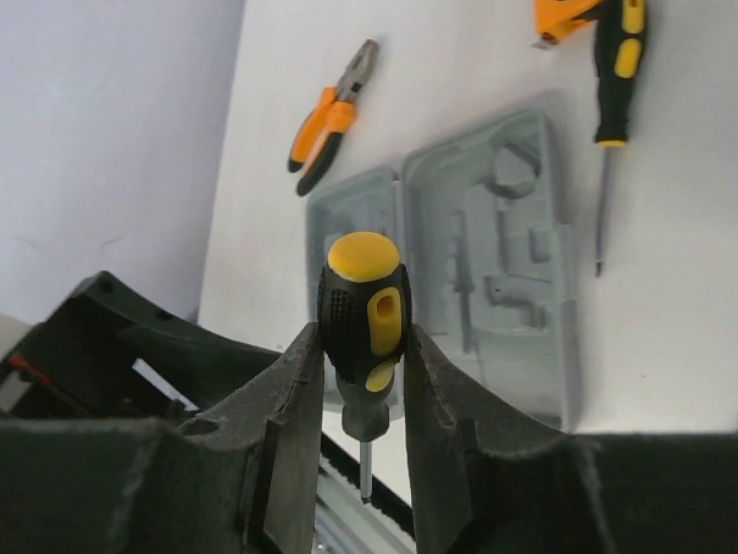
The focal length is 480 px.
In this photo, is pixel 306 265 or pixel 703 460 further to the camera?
pixel 306 265

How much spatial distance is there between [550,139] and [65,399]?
0.299m

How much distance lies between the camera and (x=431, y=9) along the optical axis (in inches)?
15.00

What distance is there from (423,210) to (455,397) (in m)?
0.289

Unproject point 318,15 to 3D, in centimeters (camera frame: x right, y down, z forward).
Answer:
(-5.3, -27.8, 50.4)

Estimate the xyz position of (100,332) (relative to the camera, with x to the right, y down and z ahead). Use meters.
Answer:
(-0.144, 0.030, 0.254)

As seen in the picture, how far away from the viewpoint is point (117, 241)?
67.4cm

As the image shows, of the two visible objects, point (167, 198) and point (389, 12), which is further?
point (167, 198)

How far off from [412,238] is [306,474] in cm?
28.7

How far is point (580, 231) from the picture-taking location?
281 millimetres

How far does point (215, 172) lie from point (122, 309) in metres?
0.526

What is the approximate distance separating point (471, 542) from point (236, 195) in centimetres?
62.1

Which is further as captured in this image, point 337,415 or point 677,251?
point 337,415

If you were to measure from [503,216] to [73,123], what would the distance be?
0.573 m

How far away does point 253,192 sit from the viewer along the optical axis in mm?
599

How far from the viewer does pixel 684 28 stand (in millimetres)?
244

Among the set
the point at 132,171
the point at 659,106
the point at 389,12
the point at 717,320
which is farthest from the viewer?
the point at 132,171

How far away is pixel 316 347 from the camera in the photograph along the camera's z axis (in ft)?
0.405

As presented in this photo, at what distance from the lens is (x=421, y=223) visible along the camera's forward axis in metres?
0.367

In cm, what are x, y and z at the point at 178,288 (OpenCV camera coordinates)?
(-29.9, 1.8, 74.8)

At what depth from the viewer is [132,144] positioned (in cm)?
65.3

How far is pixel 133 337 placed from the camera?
0.835 ft

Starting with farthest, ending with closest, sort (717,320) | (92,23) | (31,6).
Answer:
(92,23)
(31,6)
(717,320)
